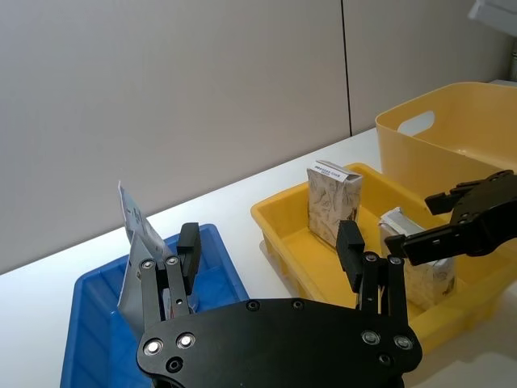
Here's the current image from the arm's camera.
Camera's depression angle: 33 degrees
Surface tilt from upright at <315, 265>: 86 degrees
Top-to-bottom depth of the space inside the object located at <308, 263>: 73 millimetres
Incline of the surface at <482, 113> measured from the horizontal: 90 degrees
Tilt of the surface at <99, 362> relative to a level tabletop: 84 degrees
